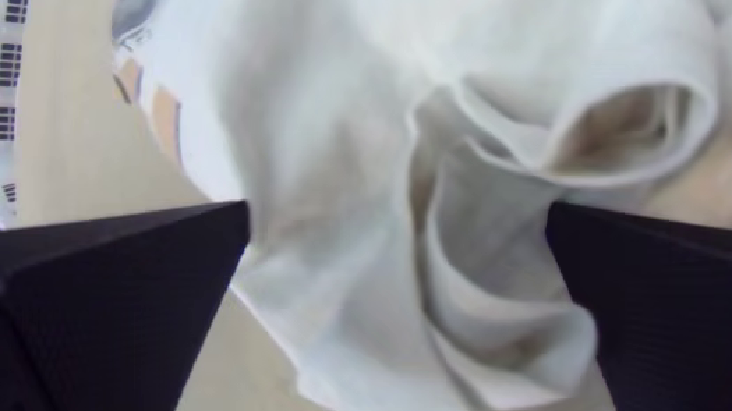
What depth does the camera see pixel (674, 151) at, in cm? 8.8 cm
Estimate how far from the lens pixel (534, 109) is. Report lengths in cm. 9.7 cm
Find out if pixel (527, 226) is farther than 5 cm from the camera Yes
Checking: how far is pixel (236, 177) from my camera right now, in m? 0.109 m
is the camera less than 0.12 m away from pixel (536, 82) Yes
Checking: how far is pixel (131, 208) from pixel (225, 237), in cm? 30.6 cm
